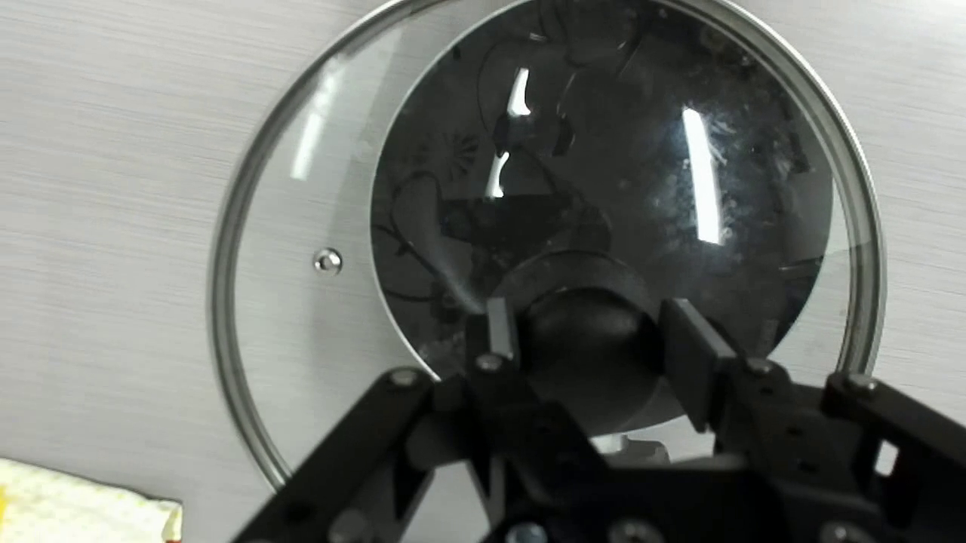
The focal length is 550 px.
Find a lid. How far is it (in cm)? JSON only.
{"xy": [545, 130], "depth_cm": 20.7}
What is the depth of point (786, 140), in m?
0.21
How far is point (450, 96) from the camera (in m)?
0.20
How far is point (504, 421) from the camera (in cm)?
10.0
